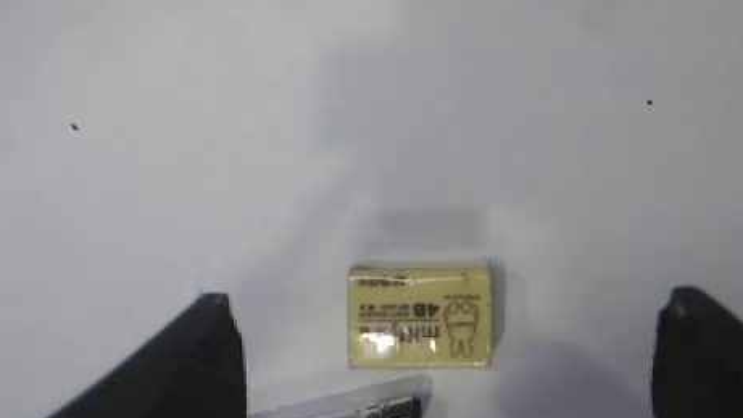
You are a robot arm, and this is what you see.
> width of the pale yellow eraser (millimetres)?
Looks like 21 millimetres.
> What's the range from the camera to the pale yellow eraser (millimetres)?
Close to 173 millimetres.
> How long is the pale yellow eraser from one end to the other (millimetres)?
around 31 millimetres
